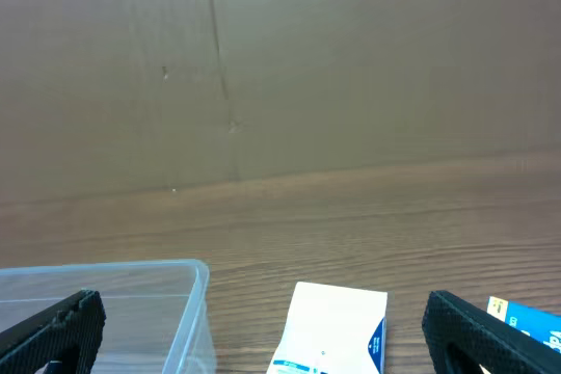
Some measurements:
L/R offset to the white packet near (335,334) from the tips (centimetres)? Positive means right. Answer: 5.8
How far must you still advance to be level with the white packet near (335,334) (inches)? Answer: 4.6
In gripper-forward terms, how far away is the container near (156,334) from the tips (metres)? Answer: 0.157
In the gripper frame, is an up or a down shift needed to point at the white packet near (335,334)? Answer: down
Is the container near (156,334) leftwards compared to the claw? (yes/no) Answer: yes
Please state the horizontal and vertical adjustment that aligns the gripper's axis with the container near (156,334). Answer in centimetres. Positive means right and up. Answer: (-9.7, -18.7)
